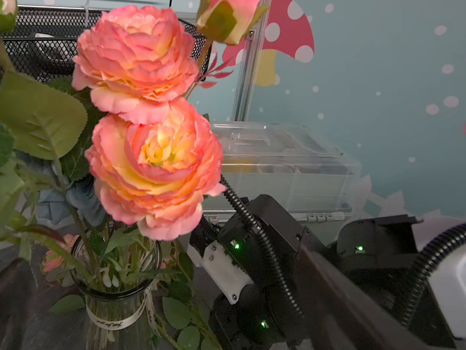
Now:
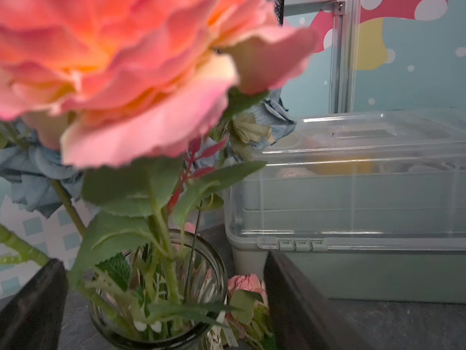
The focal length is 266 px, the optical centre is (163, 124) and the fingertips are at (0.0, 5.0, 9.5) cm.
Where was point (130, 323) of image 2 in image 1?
[100, 281]
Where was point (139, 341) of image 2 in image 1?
[104, 292]
